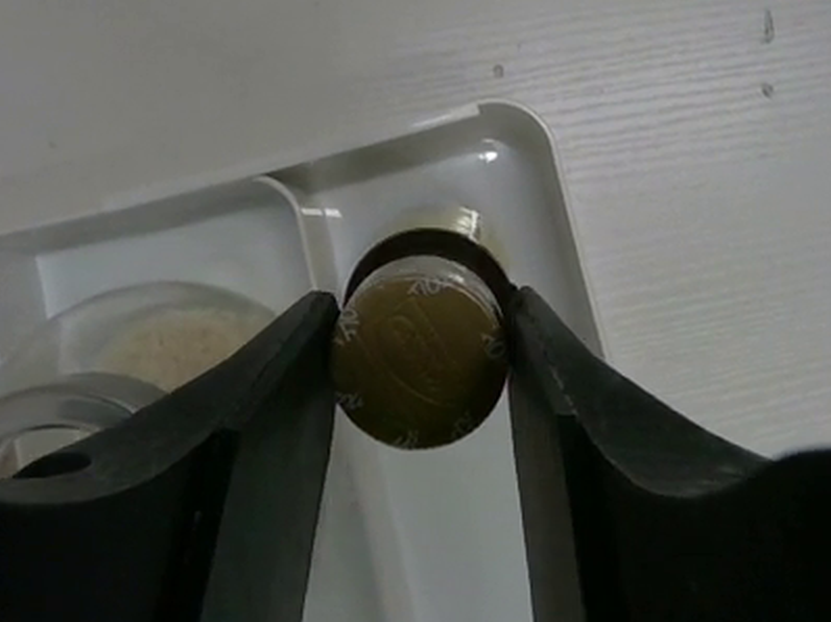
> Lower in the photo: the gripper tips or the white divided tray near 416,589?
The white divided tray near 416,589.
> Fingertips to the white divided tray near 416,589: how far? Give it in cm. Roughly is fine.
Roughly 17 cm.
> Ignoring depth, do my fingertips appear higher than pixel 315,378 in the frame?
Yes.
